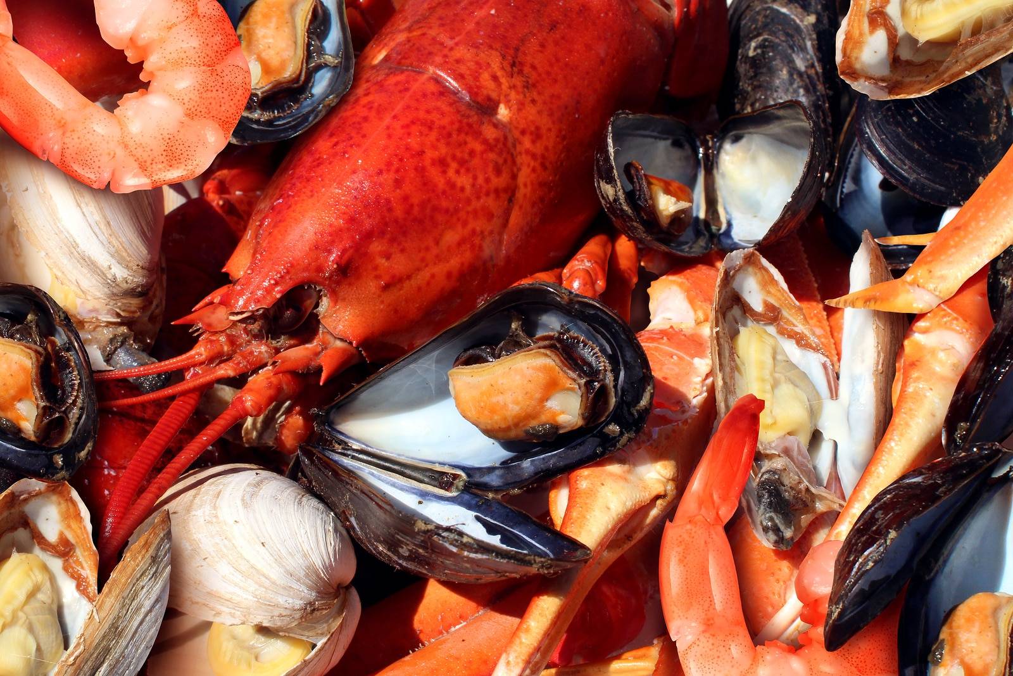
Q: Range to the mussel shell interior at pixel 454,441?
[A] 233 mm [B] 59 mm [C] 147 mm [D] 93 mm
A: [A] 233 mm
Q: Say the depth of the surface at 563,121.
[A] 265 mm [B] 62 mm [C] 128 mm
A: [A] 265 mm
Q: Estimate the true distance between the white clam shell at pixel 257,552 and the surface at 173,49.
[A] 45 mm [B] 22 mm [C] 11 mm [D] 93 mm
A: [D] 93 mm
